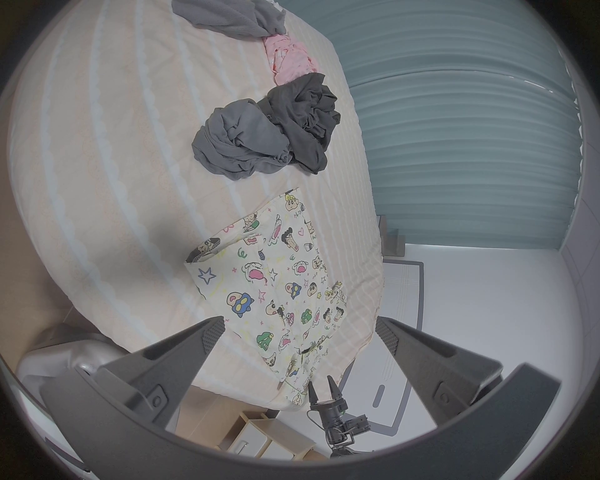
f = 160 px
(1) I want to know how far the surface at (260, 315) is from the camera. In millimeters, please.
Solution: 296
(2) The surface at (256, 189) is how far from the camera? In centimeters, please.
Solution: 29.9
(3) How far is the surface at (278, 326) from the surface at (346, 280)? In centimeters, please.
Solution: 48.6
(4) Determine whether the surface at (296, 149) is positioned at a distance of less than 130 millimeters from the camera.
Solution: no
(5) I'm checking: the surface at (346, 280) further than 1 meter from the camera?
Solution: no
